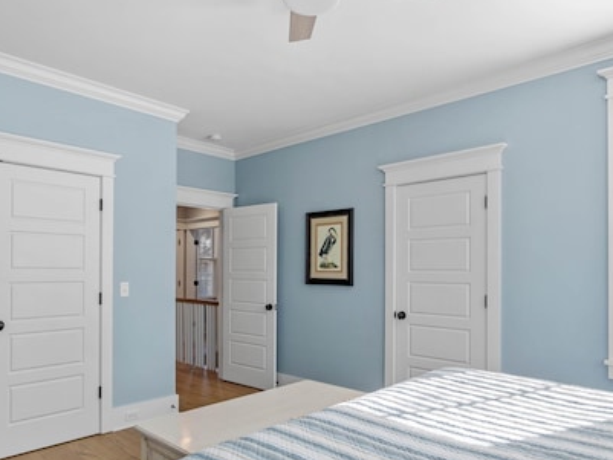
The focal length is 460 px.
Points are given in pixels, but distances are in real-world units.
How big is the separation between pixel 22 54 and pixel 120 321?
2002 millimetres

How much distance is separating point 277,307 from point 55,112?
277cm

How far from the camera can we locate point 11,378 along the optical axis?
2879 mm

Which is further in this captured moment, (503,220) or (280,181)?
(280,181)

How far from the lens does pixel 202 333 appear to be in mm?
5902

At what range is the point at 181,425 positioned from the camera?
1.97m

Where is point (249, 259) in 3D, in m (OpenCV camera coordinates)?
(-0.64, 0.33, 5.01)

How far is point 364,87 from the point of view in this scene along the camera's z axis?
3.69m

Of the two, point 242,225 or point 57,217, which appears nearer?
point 57,217

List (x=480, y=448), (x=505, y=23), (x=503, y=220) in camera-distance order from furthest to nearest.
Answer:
(x=503, y=220), (x=505, y=23), (x=480, y=448)

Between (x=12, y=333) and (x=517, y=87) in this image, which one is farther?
(x=517, y=87)

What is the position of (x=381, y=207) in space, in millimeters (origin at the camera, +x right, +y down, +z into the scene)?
(650, -191, 4118)

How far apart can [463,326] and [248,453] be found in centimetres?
269

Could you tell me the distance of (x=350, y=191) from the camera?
4365 mm

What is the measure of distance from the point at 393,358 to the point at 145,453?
8.03 feet

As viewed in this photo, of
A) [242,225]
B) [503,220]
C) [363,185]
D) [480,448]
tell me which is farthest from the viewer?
[242,225]

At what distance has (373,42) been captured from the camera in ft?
9.76

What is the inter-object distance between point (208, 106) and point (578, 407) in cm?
338

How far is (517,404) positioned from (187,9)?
250 centimetres

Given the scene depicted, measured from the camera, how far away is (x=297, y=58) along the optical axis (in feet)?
10.4

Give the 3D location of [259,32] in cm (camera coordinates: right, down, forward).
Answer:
(-29, -117, 281)

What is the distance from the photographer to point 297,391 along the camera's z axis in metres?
2.62

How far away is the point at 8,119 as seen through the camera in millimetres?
3015
